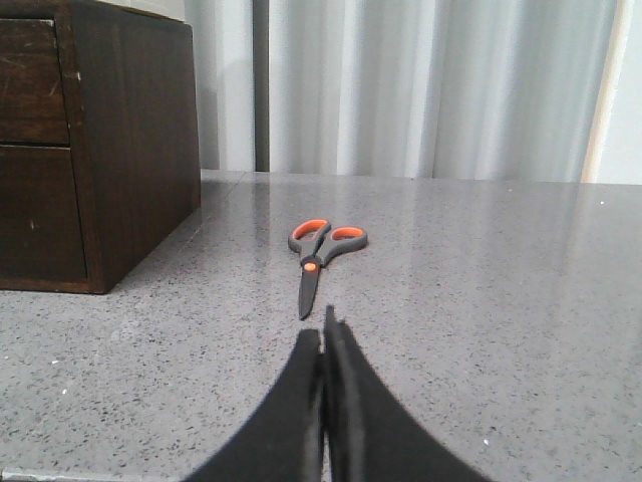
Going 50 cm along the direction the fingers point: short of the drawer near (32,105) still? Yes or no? no
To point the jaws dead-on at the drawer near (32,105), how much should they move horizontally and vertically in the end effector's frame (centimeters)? 19.5 cm to the left, then 3.1 cm up
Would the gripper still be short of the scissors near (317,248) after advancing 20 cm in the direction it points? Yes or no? yes
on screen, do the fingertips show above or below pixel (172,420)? above
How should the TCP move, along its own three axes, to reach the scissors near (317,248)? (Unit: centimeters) 0.6 cm to the left, then 11.2 cm down, then 33.8 cm forward
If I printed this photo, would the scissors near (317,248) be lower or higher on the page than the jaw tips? higher
